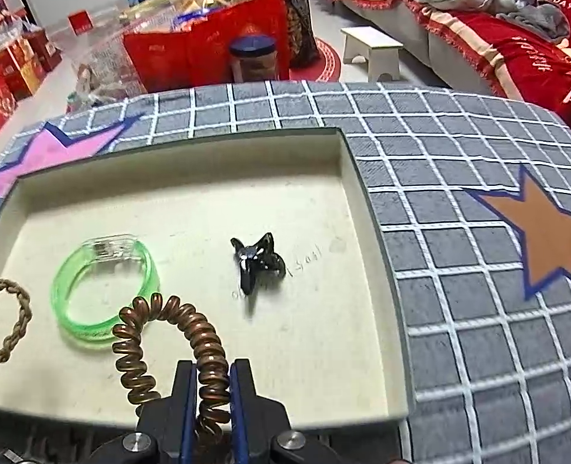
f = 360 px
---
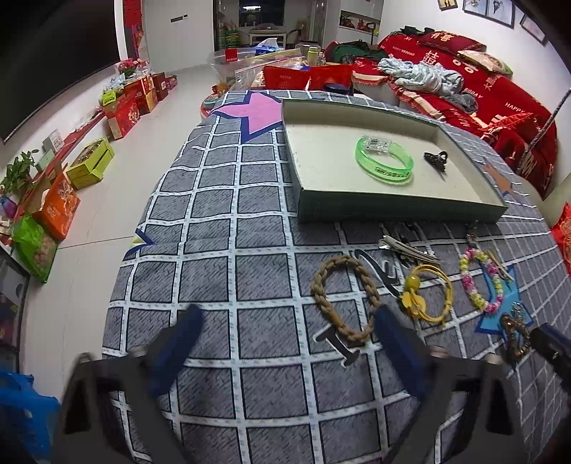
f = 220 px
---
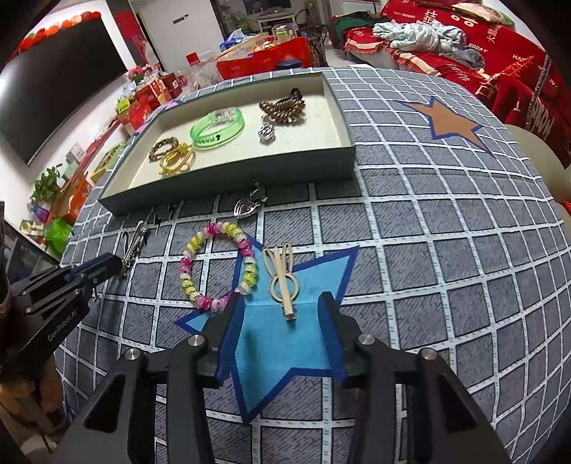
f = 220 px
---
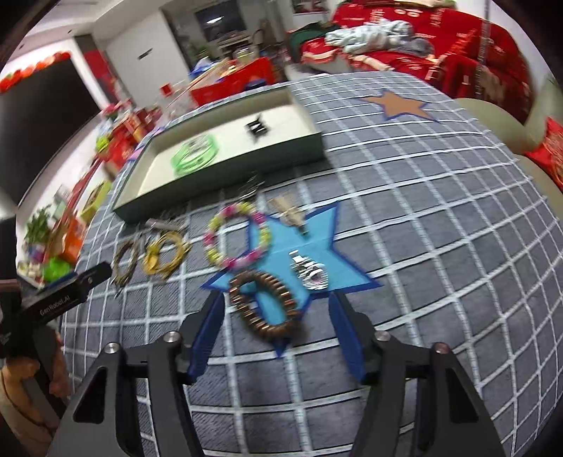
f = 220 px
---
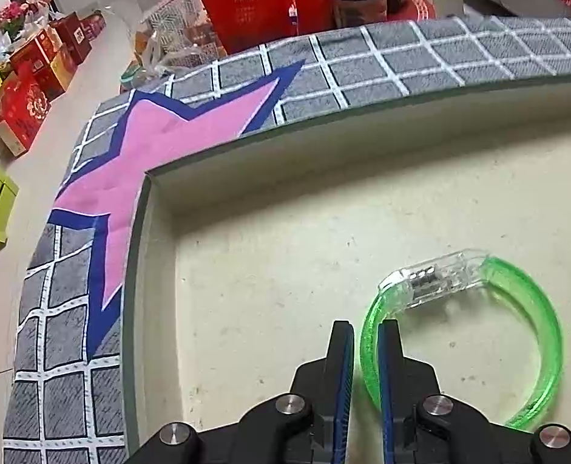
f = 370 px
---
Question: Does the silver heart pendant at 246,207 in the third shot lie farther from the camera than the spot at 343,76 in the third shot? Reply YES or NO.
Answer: NO.

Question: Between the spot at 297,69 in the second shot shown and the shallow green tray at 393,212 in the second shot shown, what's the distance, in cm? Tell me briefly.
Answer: Looks like 67.1 centimetres.

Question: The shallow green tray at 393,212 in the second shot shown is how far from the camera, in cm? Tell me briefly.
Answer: Close to 17.7 centimetres.

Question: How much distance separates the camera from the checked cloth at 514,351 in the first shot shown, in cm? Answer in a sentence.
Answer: It's roughly 18.8 centimetres from the lens.

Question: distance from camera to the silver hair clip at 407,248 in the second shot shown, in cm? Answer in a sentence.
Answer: It's 16.5 centimetres away.

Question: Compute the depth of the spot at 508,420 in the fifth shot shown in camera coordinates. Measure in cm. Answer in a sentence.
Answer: Its depth is about 10.4 centimetres.

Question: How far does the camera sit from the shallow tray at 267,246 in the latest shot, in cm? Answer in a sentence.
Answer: The shallow tray at 267,246 in the latest shot sits about 17.8 centimetres away.

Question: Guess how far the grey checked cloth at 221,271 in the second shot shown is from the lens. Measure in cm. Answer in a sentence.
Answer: That's 15.3 centimetres.

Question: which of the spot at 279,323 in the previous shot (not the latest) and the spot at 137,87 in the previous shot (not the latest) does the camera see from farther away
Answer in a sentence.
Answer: The spot at 137,87 in the previous shot (not the latest) is more distant.

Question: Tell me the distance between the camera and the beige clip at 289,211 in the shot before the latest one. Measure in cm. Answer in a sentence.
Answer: It's about 19.4 centimetres away.

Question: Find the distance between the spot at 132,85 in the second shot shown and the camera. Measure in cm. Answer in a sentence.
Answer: The depth is 135.8 centimetres.

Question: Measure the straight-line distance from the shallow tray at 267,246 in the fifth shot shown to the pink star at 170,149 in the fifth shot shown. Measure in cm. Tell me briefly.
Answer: Roughly 12.2 centimetres.

